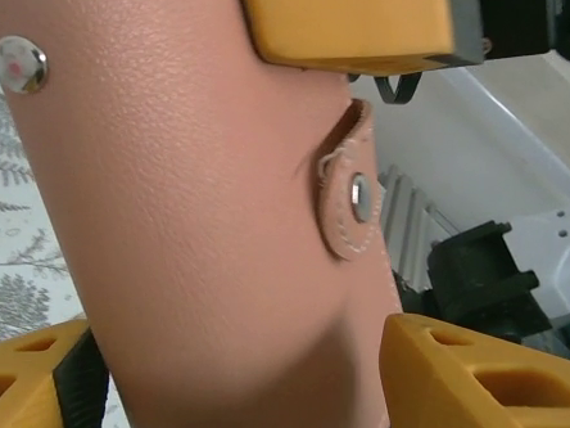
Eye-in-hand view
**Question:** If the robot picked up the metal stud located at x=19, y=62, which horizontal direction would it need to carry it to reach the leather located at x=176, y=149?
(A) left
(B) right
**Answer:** (B) right

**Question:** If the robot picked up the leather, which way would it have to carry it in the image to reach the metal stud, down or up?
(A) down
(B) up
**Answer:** (B) up

